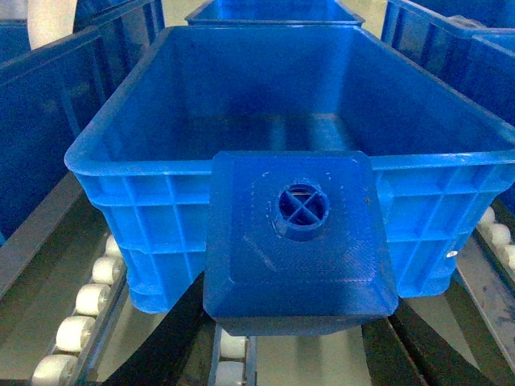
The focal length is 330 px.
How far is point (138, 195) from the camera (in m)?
0.21
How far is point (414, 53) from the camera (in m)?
0.70
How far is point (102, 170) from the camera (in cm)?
19.3
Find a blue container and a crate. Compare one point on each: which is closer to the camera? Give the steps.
Blue container: at (431, 31), depth ≈ 62.2 cm
Crate: at (254, 12), depth ≈ 87.9 cm
Compare the depths: 62.2 < 87.9
Closer: blue container
